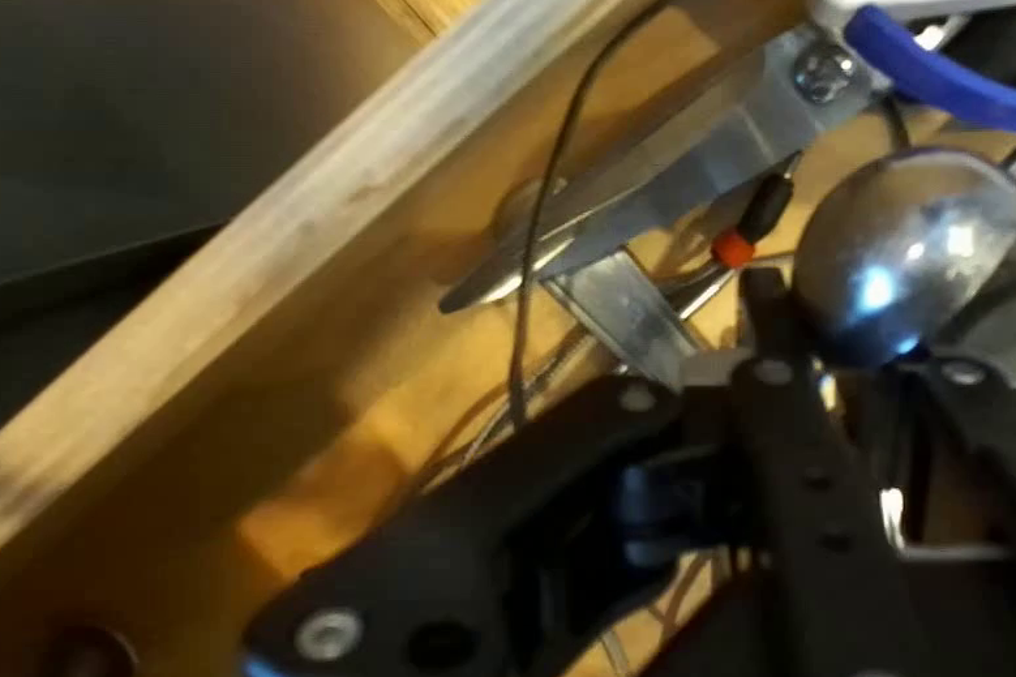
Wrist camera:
(1) How long is the spoon seen at (914, 226)?
A) 1 centimetre
B) 2 centimetres
C) 3 centimetres
D) 5 centimetres
Solution: C
(2) Find the depth of the spoon seen at (914, 226).
A) 9 centimetres
B) 21 centimetres
C) 13 centimetres
Solution: C
(3) Exceeds 1 centimetre in width: the spoon seen at (914, 226)?
A) No
B) Yes
Solution: B
